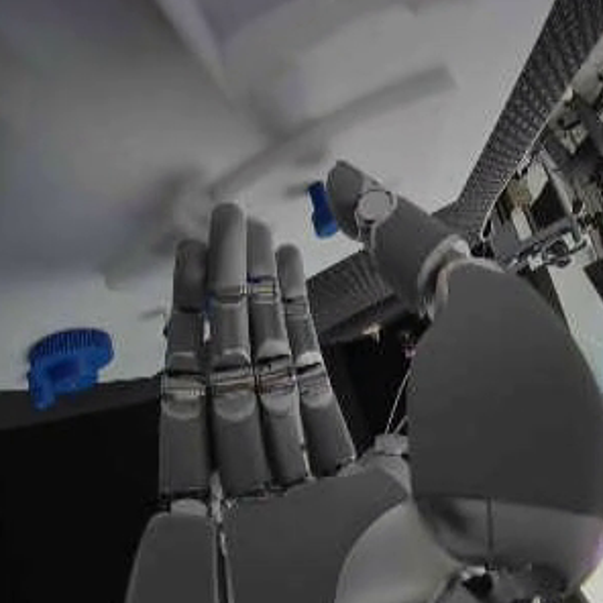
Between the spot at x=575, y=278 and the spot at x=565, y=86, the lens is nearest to the spot at x=565, y=86.
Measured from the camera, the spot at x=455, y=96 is 10.3 cm away.
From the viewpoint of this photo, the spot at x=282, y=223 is 15.4 cm away.
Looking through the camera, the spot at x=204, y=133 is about 8.6 cm away.
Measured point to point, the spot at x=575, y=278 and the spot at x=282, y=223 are 395.1 cm apart.
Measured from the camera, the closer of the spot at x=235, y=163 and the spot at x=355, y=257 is the spot at x=235, y=163.
